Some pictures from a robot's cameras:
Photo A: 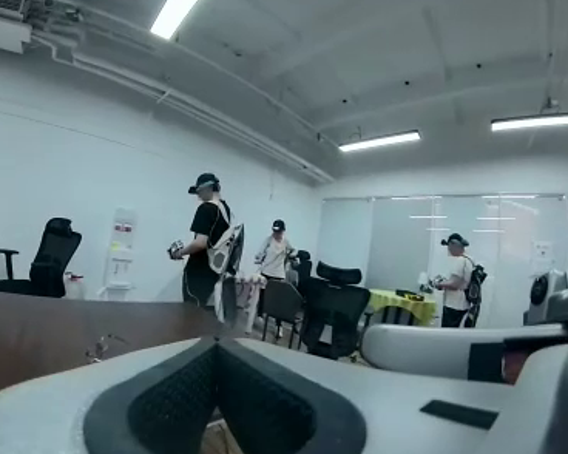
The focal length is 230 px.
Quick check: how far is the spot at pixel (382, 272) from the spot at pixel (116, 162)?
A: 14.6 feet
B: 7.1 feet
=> A
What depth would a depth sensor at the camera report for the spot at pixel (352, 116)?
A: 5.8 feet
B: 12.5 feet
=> B
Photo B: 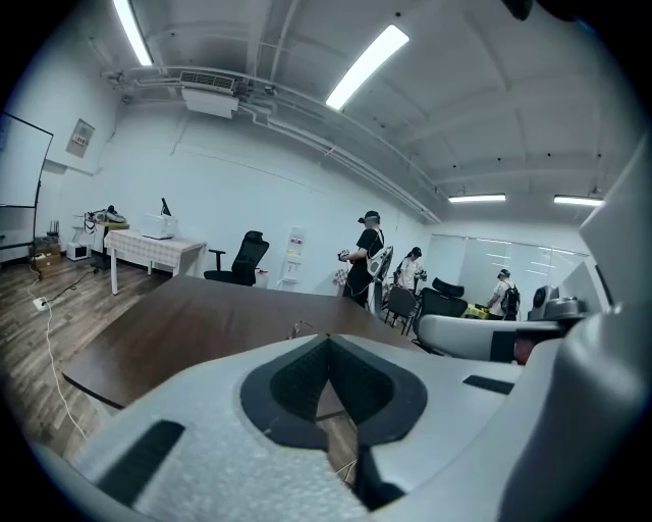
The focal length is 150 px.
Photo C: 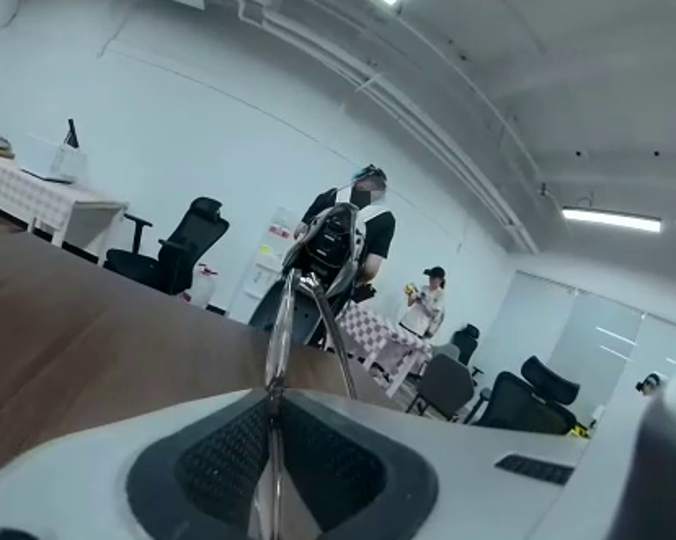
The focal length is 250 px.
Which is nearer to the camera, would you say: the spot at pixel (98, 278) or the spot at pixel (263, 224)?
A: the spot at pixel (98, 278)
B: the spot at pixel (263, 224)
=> A
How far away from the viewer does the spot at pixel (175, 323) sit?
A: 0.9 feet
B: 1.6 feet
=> B
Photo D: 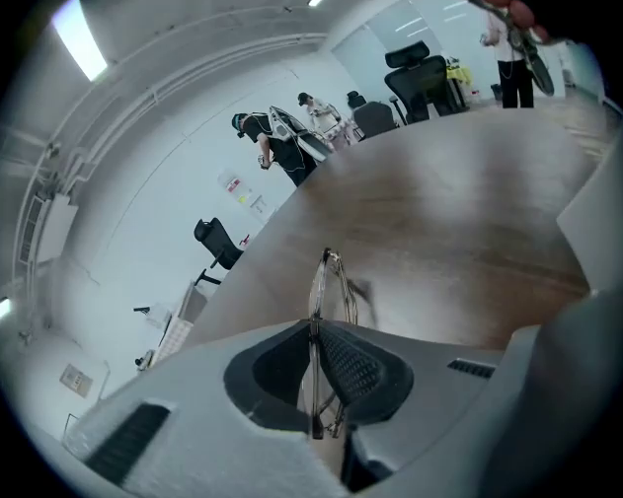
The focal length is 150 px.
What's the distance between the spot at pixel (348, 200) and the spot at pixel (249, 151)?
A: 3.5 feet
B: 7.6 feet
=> B
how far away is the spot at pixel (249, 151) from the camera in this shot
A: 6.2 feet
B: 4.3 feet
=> A
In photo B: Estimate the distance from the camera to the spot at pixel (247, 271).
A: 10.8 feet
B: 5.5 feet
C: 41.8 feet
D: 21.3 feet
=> B
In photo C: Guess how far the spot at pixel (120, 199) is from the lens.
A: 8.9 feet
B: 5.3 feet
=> B
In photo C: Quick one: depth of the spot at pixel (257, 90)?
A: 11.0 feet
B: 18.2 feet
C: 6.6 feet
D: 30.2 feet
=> C
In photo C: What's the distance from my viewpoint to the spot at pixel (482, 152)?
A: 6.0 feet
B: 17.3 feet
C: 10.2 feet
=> C
